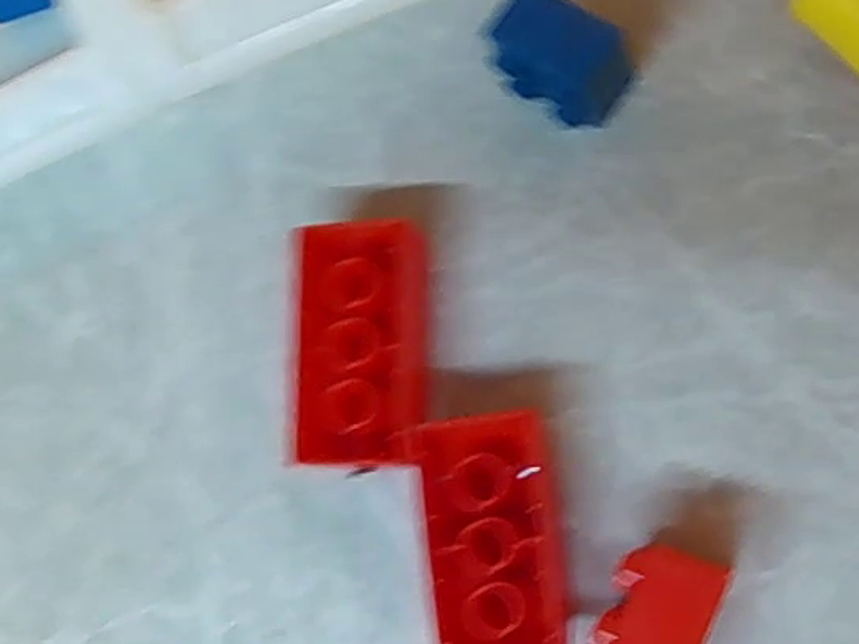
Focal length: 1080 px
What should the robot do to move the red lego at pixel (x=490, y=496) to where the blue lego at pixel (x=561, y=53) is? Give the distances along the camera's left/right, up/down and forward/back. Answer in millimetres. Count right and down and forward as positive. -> [18, -111, 17]
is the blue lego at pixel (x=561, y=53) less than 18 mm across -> no
